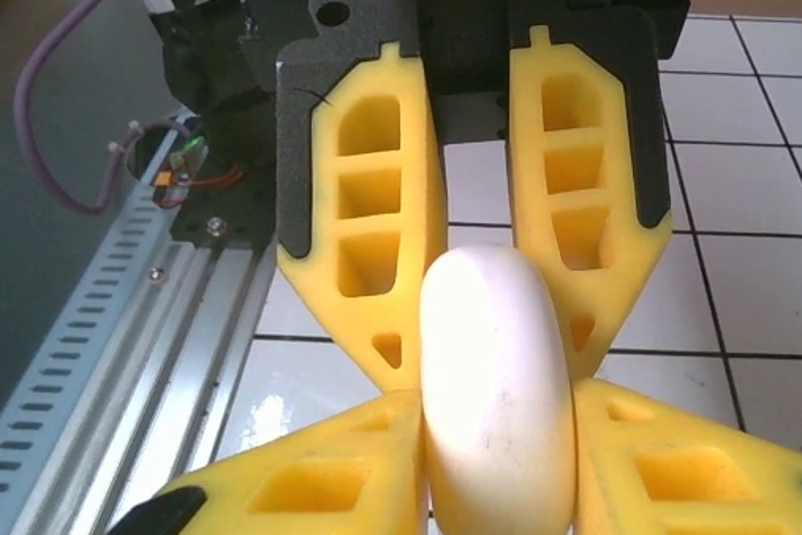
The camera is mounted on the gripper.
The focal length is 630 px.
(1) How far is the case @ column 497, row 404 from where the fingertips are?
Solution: 0.017 m.
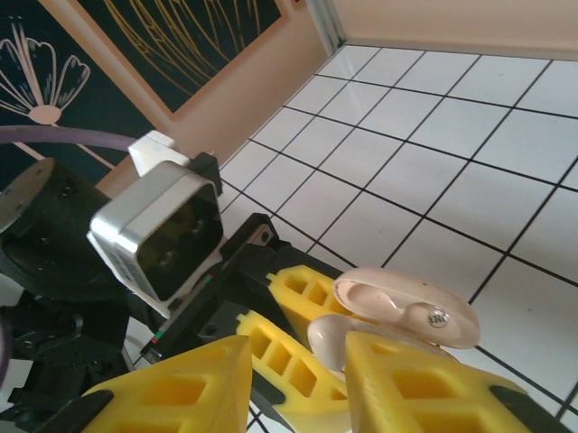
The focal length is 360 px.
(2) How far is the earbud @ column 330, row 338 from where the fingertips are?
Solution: 0.033 m.
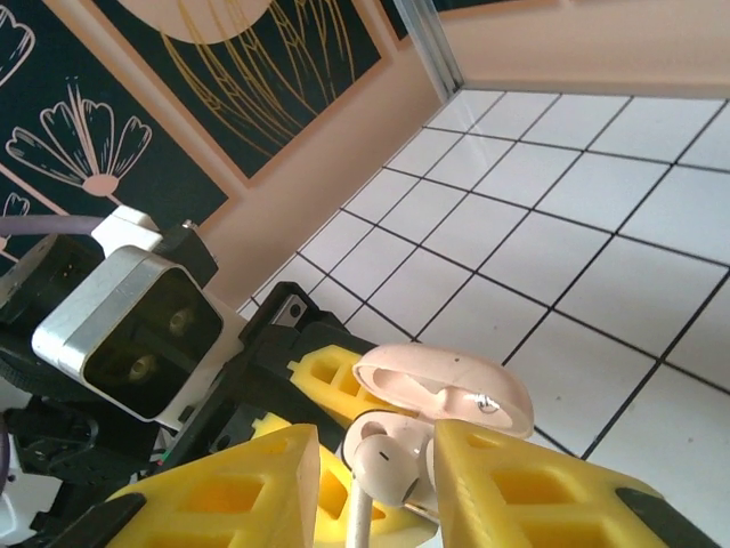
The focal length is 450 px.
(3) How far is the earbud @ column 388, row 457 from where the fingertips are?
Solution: 0.031 m.
